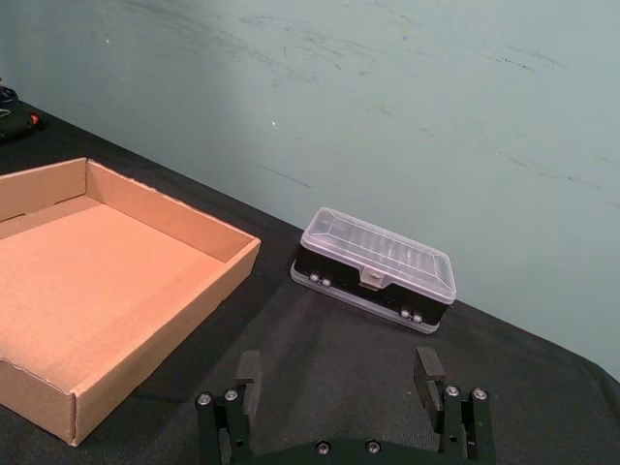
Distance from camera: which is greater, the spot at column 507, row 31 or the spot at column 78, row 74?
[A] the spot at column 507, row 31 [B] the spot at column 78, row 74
[B] the spot at column 78, row 74
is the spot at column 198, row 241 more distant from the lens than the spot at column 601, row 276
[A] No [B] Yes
[A] No
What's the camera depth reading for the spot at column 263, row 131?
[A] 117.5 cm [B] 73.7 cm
[B] 73.7 cm
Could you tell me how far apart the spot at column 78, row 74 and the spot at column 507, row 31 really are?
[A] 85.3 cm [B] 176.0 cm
[A] 85.3 cm
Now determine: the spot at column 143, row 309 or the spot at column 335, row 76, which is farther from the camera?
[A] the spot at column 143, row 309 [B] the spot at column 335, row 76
[B] the spot at column 335, row 76
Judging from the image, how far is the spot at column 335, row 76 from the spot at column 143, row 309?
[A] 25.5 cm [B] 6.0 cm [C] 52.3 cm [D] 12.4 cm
[C] 52.3 cm
